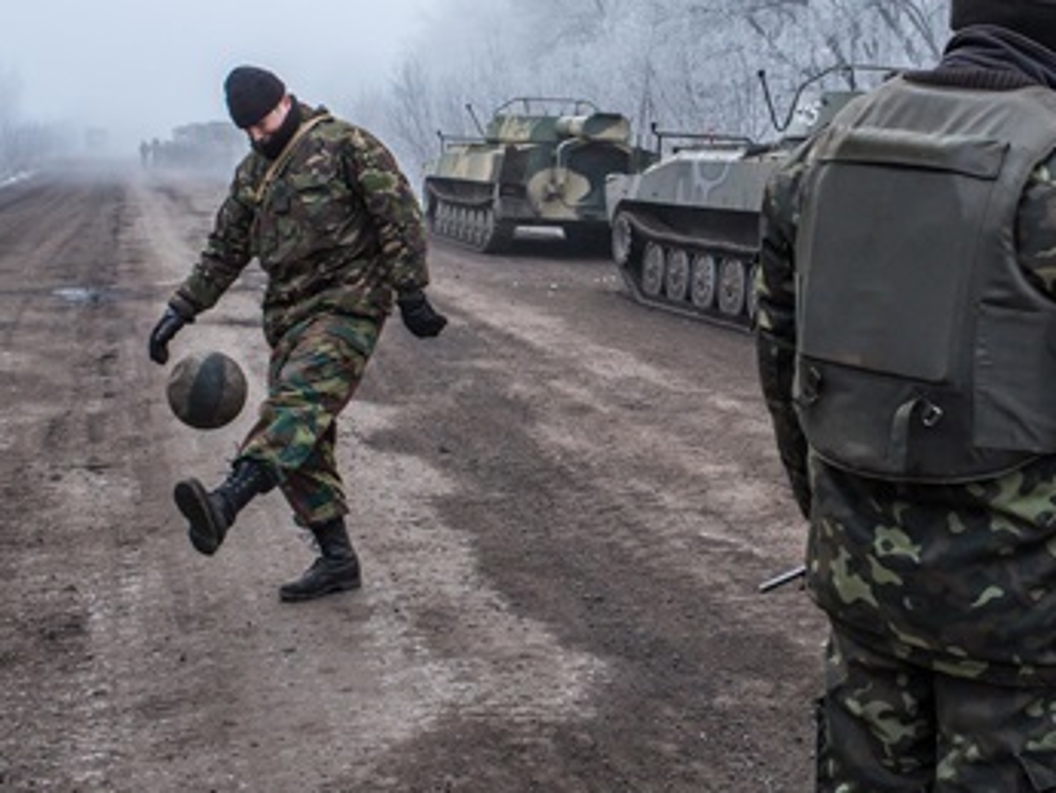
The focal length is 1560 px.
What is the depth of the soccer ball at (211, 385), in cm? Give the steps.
Endpoints: (165, 390), (248, 390)
Physical size ≈ 25.2 cm
Size in pixels = 248 − 165 = 83 px
Distance = focal length × physical size / size in pixels = 1560 × 25.2 / 83 = 473.6 cm
